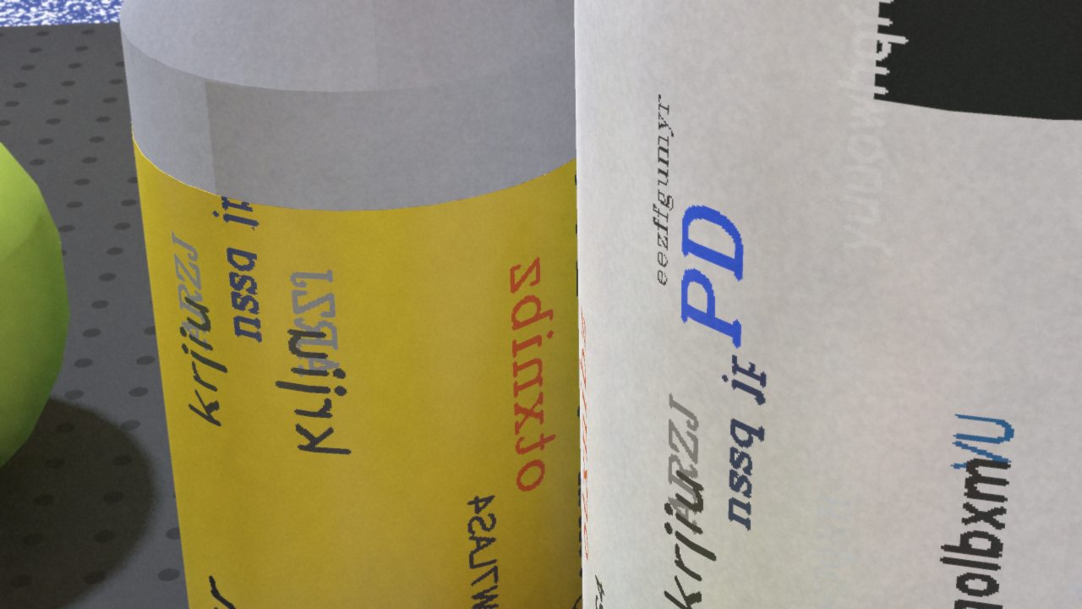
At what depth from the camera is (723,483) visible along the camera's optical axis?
0.195 metres

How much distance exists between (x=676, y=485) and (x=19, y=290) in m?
0.170

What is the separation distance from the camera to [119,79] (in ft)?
1.774

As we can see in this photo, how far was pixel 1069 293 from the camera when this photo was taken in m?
0.171

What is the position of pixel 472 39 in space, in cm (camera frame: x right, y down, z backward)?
(-0.8, -3.1, -25.3)

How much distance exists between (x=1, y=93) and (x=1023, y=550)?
39.9 cm

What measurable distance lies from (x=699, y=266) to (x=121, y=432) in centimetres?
22.3

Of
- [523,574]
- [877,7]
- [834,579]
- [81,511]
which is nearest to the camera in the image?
[877,7]

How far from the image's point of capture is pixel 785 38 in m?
0.171

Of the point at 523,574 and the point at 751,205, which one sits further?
the point at 523,574

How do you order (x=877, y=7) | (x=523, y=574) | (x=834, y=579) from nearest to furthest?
(x=877, y=7)
(x=834, y=579)
(x=523, y=574)

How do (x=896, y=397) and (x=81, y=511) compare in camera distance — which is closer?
(x=896, y=397)

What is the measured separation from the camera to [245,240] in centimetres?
26.3

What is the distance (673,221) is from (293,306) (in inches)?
3.42

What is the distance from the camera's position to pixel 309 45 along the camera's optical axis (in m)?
0.251

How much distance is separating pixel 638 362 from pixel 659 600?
0.083ft

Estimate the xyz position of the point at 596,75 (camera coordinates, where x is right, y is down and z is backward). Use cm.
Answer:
(0.5, -2.1, -19.7)

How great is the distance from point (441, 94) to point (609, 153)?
0.060 m

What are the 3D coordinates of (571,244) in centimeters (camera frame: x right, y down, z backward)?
(0.4, -0.8, -27.4)

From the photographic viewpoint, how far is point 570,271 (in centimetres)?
27.5

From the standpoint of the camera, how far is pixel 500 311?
0.269 metres

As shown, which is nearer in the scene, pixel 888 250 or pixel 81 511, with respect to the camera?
pixel 888 250

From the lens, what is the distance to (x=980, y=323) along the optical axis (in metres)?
0.174
